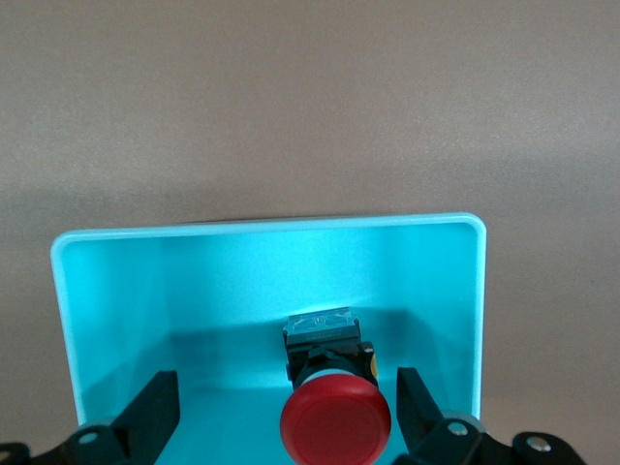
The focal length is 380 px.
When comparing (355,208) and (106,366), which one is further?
(355,208)

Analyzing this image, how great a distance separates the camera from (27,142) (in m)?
0.181

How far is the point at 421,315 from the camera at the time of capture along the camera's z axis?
182 millimetres

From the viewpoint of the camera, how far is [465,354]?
0.139 metres

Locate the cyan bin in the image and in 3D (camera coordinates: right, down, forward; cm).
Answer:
[271,228], at (-1.4, -0.3, 12.6)

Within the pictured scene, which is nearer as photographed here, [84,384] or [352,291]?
[84,384]

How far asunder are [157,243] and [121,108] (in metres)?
0.068

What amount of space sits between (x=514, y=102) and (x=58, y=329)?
26.3cm

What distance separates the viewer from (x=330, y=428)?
0.402 ft

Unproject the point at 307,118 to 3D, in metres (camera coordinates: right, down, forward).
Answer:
(-0.003, -0.058, 0.185)

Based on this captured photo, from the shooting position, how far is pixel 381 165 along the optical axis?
0.189m

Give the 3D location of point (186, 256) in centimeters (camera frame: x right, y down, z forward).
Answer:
(-6.4, 1.0, 19.1)

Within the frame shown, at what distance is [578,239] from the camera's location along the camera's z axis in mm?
200

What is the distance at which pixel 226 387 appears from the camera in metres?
0.205

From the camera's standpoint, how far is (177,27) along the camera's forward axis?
176 mm

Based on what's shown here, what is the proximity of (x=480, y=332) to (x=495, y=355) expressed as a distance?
9.4cm

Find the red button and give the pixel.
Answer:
[335,421]

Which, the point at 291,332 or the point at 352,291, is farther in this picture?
the point at 352,291

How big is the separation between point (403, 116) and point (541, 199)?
8.5 cm
